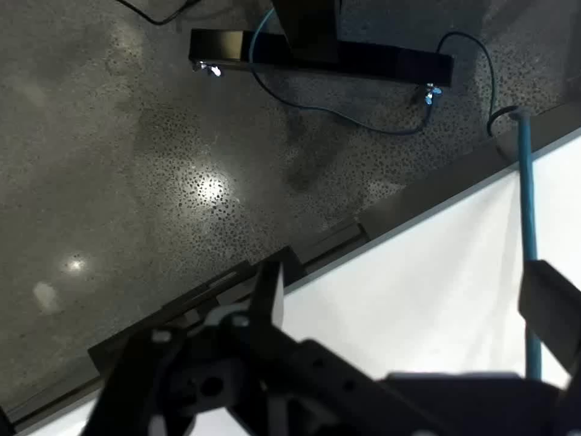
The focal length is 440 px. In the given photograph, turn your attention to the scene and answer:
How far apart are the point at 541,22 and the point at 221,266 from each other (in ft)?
3.379

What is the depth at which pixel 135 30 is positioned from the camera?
120.1 cm

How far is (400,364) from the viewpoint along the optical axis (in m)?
0.317

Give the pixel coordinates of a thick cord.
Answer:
(527, 212)

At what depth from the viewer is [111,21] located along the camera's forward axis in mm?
1206

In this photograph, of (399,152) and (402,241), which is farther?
(399,152)

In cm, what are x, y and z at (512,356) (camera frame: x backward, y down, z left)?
(-30.7, 9.9, -15.9)

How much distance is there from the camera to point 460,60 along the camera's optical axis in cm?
110.7

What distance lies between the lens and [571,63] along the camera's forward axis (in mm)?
1068

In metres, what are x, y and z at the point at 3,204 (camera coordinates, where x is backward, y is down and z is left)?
(-1.290, -0.036, 0.793)

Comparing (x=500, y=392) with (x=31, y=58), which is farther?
(x=31, y=58)

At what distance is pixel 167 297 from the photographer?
1.238 metres

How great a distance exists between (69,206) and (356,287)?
115.2cm

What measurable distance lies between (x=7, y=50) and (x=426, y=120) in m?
1.132

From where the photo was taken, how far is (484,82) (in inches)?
43.22

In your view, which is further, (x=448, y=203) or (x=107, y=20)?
(x=107, y=20)

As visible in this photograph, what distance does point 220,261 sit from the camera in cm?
121.2

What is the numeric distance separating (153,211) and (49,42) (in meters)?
0.523
